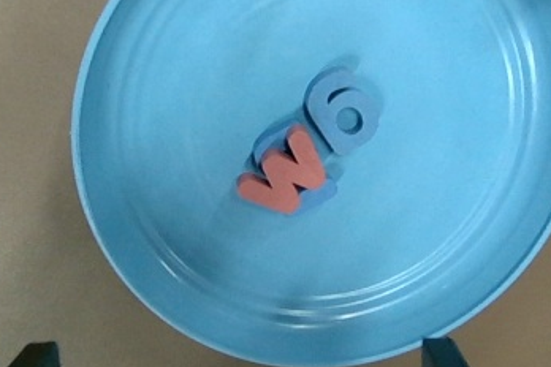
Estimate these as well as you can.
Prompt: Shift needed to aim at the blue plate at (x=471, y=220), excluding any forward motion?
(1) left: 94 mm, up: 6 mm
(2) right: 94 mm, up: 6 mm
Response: (2)

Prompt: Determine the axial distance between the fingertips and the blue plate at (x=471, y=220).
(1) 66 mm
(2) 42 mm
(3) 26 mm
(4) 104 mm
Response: (4)

